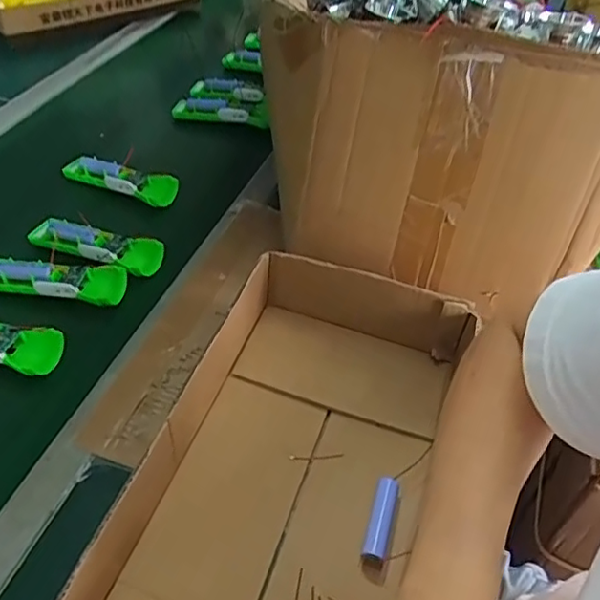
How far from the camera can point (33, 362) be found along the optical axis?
55.1 centimetres

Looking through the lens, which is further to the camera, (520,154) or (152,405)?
(520,154)

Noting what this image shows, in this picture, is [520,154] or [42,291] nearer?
[42,291]

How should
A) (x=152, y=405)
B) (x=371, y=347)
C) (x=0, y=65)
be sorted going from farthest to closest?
(x=0, y=65) > (x=371, y=347) > (x=152, y=405)

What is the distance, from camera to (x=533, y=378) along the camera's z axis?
330mm

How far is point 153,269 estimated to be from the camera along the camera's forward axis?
0.667 metres

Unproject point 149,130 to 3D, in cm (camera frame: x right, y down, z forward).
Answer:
(-32.9, -37.1, 129.9)

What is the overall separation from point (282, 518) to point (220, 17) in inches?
44.82

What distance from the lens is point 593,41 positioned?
496mm

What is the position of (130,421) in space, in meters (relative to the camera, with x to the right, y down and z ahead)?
(-0.151, 0.108, 0.528)

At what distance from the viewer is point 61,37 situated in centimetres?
98.6

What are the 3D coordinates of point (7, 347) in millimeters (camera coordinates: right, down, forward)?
(-276, 45, 560)

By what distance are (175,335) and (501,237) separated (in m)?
0.540

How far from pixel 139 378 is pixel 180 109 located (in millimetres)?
455

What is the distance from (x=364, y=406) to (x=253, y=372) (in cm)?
10.7

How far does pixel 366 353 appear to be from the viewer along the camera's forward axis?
59.4cm

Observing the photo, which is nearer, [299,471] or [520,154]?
[299,471]

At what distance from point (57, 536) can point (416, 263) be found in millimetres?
398

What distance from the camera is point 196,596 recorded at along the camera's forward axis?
1.383 feet

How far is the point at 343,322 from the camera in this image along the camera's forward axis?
0.603 m

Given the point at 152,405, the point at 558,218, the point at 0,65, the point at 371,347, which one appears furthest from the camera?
the point at 0,65

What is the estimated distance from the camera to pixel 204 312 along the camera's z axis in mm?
621
